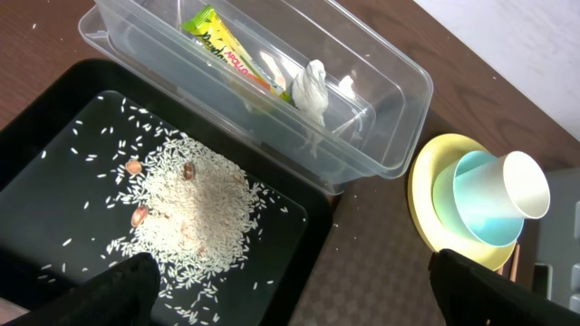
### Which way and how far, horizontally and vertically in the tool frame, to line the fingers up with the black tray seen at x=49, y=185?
0.208 meters to the left, 0.054 meters down

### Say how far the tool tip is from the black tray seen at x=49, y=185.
0.259 meters

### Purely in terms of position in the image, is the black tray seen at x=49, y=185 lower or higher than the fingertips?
higher

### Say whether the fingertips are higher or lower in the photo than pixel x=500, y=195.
lower

